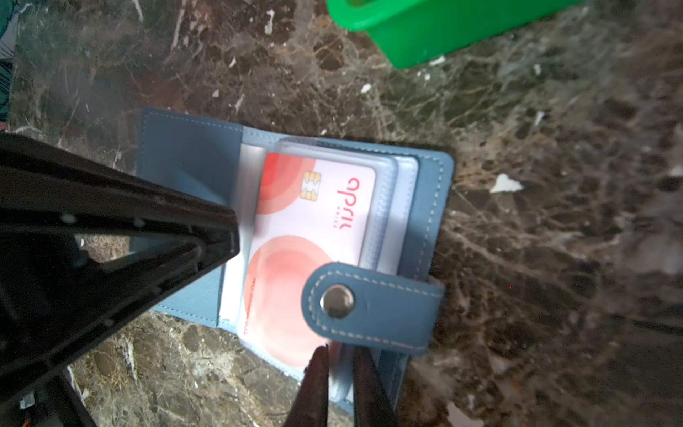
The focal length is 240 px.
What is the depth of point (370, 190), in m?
0.091
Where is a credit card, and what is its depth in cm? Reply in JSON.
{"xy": [314, 194], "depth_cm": 9.7}
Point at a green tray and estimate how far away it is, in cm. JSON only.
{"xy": [416, 30], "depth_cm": 7.3}
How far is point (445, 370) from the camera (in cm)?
8.9
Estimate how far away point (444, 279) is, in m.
0.090
